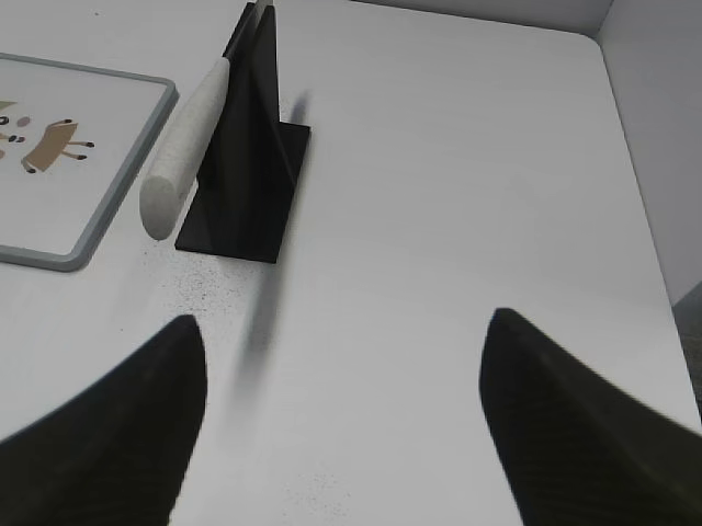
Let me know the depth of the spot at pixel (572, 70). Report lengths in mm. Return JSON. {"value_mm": 586}
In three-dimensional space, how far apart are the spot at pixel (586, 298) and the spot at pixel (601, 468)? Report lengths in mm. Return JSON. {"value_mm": 369}
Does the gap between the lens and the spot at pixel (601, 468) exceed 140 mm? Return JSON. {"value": false}
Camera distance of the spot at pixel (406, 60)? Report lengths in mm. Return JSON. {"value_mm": 575}
